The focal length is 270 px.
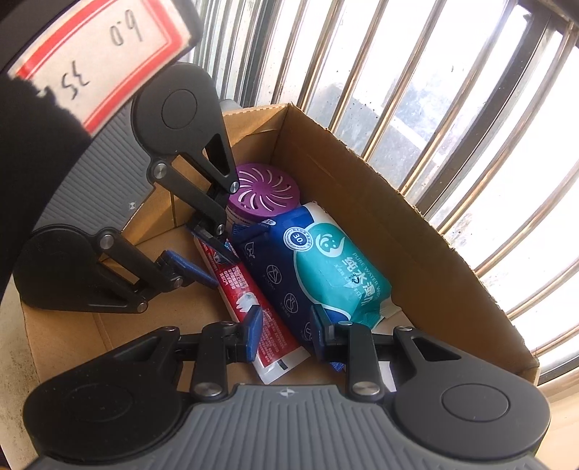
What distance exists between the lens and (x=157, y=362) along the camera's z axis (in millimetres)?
63

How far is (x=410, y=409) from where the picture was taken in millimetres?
45

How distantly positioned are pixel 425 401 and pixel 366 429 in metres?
0.015

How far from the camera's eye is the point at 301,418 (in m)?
0.046

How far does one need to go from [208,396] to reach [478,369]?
6.7 cm

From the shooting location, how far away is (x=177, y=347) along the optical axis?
7.9 centimetres

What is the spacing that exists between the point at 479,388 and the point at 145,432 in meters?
0.073

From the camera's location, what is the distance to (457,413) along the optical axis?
4.0cm

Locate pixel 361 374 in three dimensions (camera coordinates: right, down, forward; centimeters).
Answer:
(1.8, 3.3, 6.1)

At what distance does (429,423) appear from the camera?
3.9 cm

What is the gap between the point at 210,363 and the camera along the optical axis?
0.216 ft

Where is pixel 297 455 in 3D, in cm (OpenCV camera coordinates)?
(0.1, 3.7, 3.7)

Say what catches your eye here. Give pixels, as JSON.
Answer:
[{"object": "wipes pack", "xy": [325, 267]}, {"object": "purple air freshener", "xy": [264, 189]}]

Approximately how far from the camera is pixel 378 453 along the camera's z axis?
36 mm
